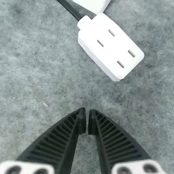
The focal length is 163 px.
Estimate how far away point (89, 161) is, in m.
0.14
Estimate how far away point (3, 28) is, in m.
0.14
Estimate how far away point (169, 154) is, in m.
0.14
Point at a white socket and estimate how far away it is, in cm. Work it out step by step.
Position in the image: (110, 47)
Endpoints: (81, 18), (131, 70)
Size in pixels = √((131 - 81)² + (70 - 18)²) = 72 px
True size ≈ 5.8 cm
Distance from the camera = focal length × true size / size in pixels = 163 × 5.8 / 72 = 13.1 cm
